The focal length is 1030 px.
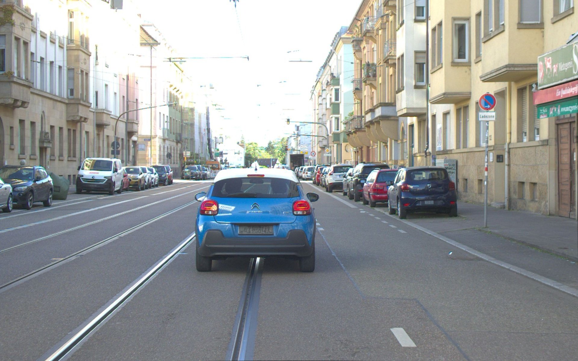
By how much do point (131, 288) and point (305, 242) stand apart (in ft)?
7.71

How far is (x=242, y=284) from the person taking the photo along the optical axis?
13.9 m

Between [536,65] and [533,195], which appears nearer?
[536,65]

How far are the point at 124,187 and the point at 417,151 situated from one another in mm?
16294

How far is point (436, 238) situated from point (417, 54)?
27.5 metres

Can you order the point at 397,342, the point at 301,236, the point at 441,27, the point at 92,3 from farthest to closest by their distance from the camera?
the point at 92,3 > the point at 441,27 > the point at 301,236 > the point at 397,342

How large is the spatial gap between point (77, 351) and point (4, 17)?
4003cm

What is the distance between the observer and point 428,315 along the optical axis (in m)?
11.0

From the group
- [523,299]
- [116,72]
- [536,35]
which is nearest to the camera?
[523,299]

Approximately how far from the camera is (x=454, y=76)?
38.9 metres

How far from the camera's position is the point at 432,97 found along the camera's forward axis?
164 ft

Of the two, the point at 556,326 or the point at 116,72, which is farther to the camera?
the point at 116,72

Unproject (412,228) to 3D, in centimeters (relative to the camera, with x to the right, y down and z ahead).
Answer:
(331, 136, 2723)

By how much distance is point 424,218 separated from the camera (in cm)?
3123

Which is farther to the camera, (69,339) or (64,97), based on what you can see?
(64,97)

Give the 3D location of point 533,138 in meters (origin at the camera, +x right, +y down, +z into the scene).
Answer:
(7.51, -1.16, 31.42)

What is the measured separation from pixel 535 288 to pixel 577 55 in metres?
9.51

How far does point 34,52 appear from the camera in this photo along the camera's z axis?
49623 millimetres

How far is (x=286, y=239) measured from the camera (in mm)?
13647

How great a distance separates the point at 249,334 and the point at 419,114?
4105cm

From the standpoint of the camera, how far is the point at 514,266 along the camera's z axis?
1692 cm

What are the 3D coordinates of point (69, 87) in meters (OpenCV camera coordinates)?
(-13.00, -5.28, 61.68)

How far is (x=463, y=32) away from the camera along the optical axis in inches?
1536
